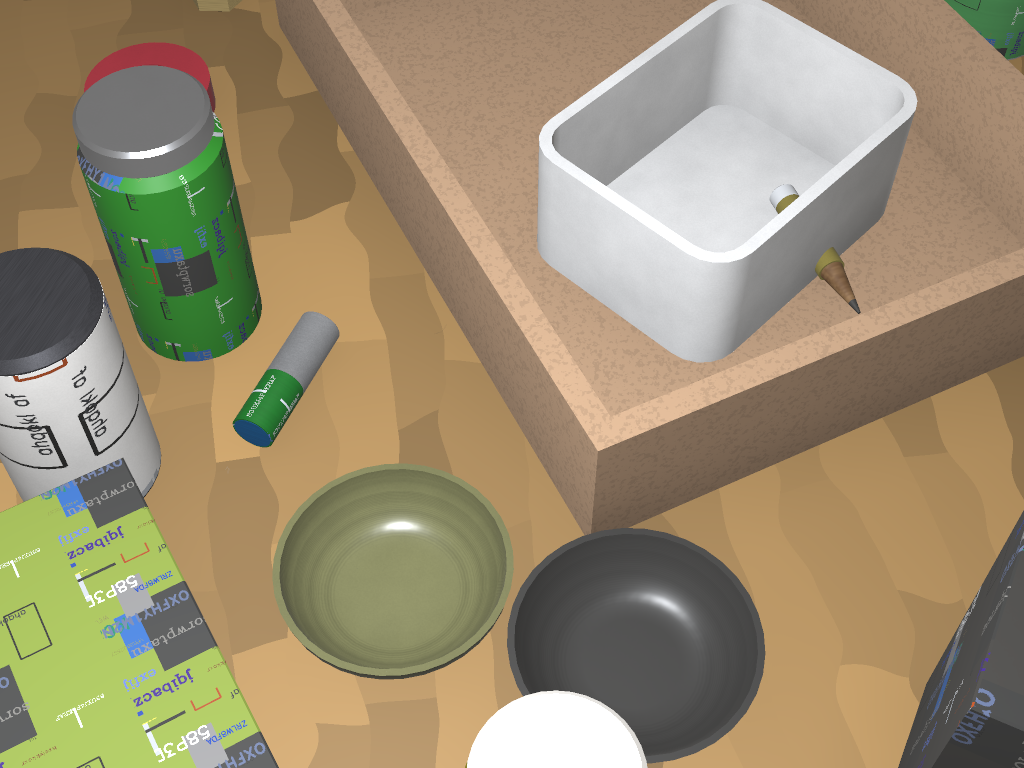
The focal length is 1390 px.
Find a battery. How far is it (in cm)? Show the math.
Position in the image: (286, 379)
Edge pixels: (247, 441), (326, 317)
Size in pixels = √((326 − 247)² + (441 − 317)²) = 147 px
True size ≈ 7.3 cm
Distance = focal length × true size ÷ size in pixels = 1390 × 7.3 ÷ 147 = 69.0 cm
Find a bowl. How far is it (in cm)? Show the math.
Position in the image: (393, 571)
Edge pixels: (272, 577), (513, 565)
Size in pixels = √((513 − 272)² + (577 − 565)²) = 241 px
True size ≈ 10.1 cm
Distance = focal length × true size ÷ size in pixels = 1390 × 10.1 ÷ 241 = 58.3 cm
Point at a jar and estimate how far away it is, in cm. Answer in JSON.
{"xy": [169, 210], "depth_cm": 59.6}
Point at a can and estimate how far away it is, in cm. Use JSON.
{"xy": [65, 378], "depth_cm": 54.8}
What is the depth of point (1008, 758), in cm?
41.8
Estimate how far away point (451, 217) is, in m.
0.642
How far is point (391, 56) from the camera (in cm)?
81.8
